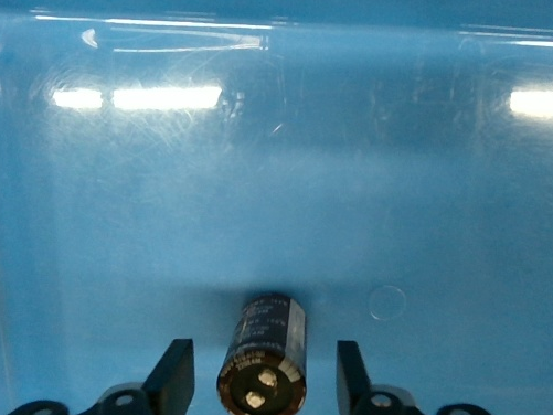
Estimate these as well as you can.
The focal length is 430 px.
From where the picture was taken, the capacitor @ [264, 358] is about 14.0 centimetres away.
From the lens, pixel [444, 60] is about 15.8 centimetres away.
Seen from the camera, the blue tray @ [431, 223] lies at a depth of 17.3 centimetres.
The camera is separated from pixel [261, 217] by 17.7 centimetres.
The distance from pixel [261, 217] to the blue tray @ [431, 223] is 7.0 centimetres.
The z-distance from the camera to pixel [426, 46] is 15.7 centimetres.
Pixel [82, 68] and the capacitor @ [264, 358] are 12.8 centimetres apart.
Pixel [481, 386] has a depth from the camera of 18.8 centimetres.
